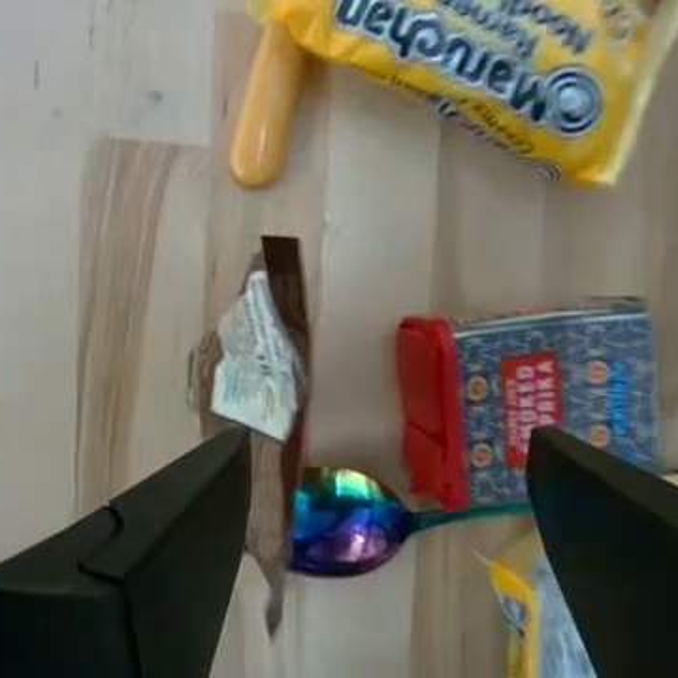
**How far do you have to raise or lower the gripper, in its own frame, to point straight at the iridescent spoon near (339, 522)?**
8.2 cm down

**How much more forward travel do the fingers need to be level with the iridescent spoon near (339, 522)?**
about 9.2 cm

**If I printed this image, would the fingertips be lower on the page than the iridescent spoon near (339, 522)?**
no

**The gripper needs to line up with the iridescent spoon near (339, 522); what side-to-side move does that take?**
1.1 cm to the left

